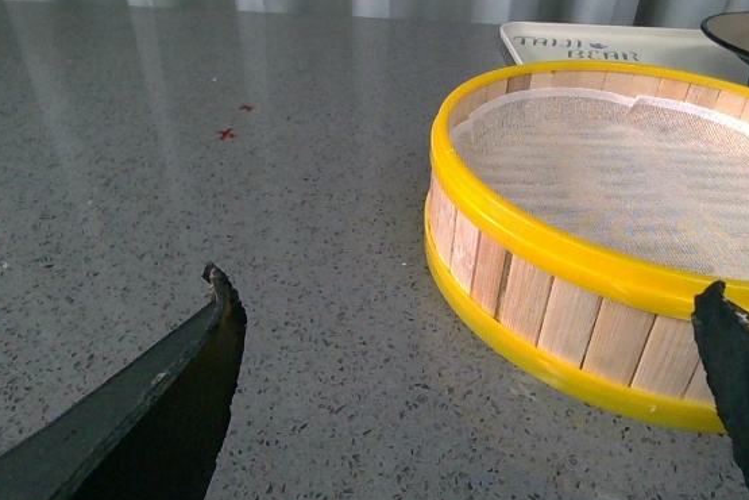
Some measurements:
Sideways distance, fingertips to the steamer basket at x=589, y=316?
Right: 5.1 centimeters.
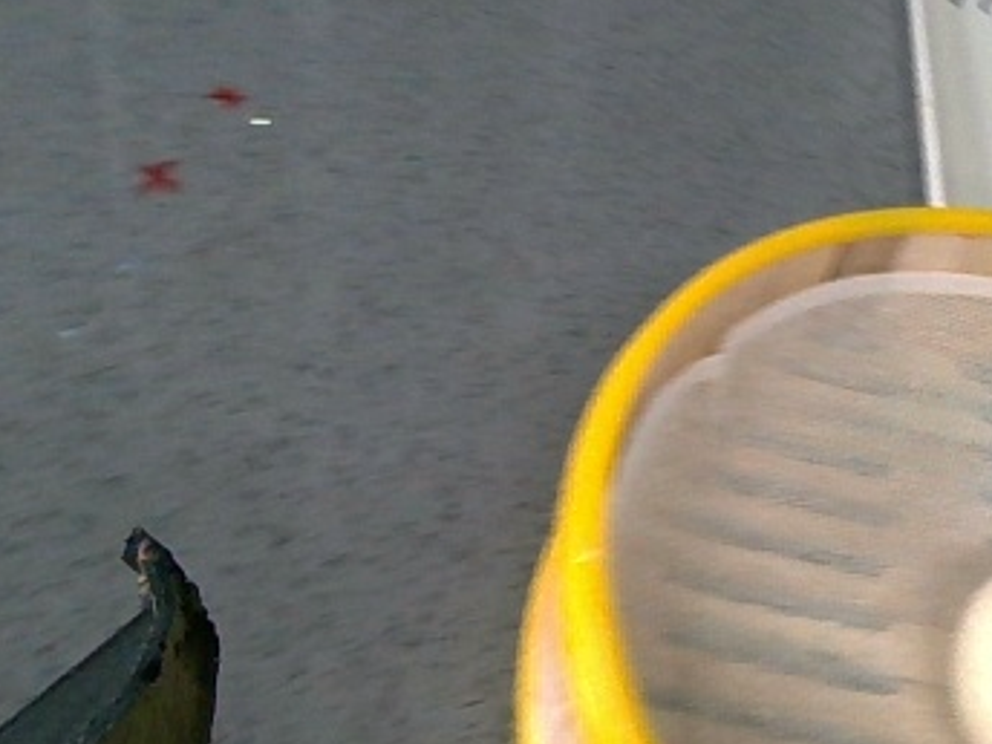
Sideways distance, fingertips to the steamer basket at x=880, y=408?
Right: 6.6 centimeters.
